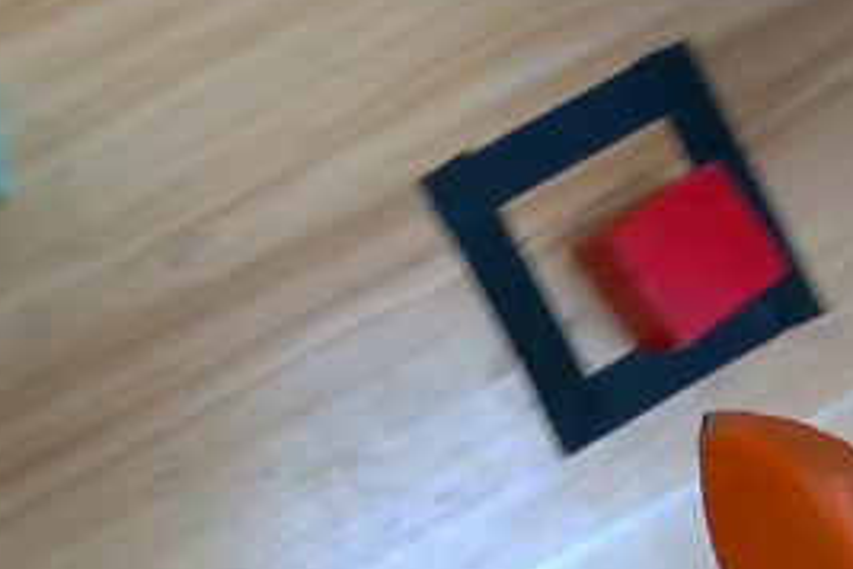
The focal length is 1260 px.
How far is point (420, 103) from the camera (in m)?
0.41
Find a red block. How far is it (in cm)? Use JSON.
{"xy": [691, 254], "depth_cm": 37.4}
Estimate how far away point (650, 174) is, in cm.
41.4
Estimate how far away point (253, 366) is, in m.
0.41
